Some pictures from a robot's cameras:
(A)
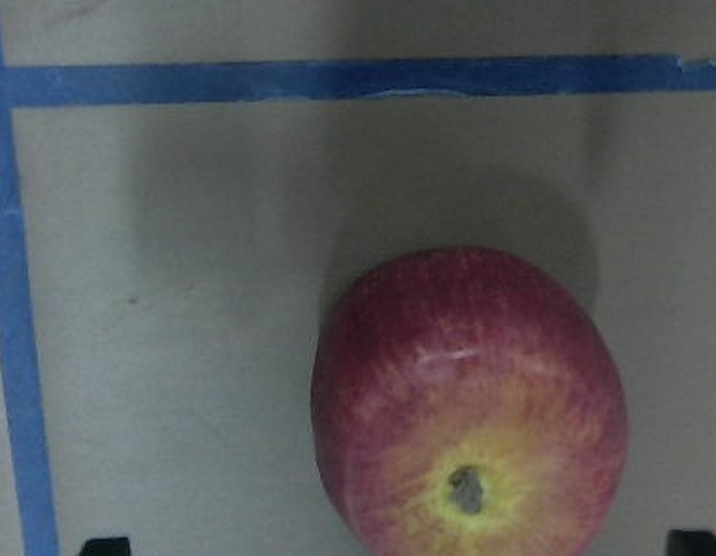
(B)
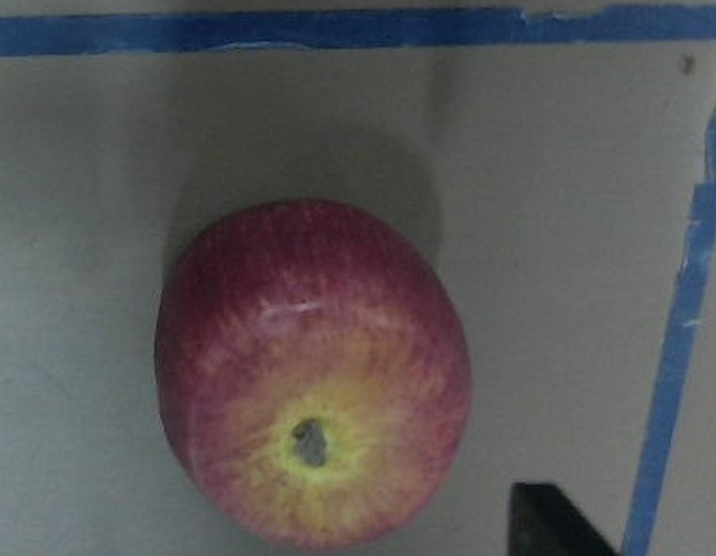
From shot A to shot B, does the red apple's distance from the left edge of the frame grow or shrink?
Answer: shrink
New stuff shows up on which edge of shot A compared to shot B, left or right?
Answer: left
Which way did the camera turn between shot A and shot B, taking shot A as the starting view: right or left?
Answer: right
